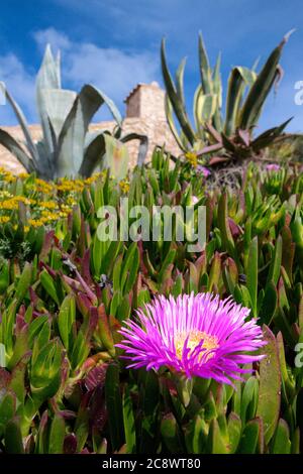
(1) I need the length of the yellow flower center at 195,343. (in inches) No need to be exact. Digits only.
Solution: 1
